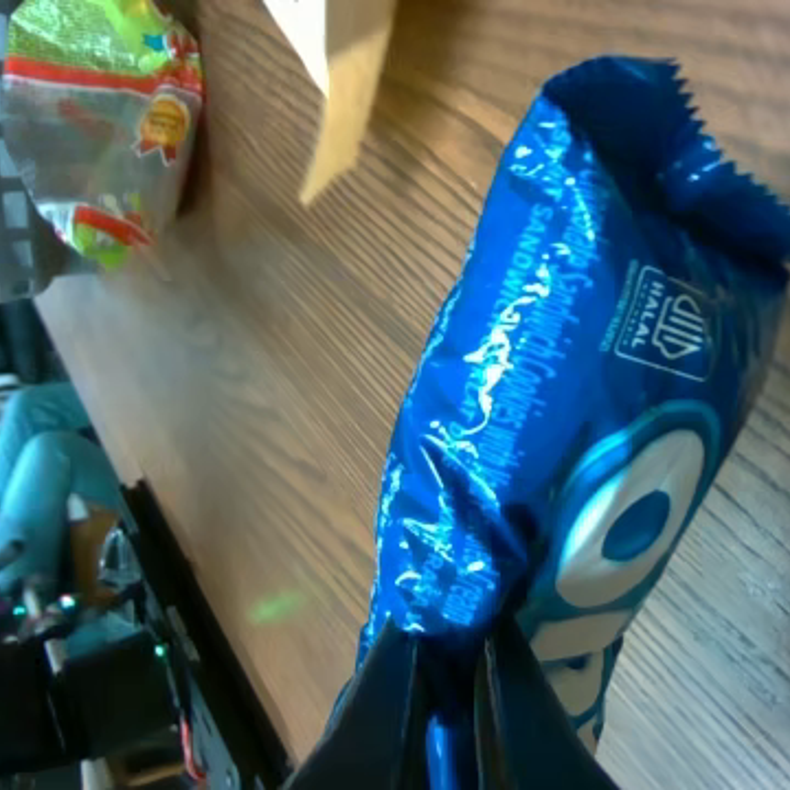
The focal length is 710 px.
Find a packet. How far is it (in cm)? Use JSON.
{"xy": [595, 363], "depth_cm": 7.8}
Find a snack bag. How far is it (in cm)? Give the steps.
Pixel: (102, 66)
Edge pixels: (5, 133), (194, 133)
Span in pixels = 194 - 5 = 189 px
Actual span ≈ 8.5 cm
Distance = focal length * actual span / span in pixels = 710 * 8.5 / 189 = 31.9 cm
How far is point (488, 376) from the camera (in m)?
0.081
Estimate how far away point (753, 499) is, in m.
0.145
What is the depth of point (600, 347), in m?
0.078
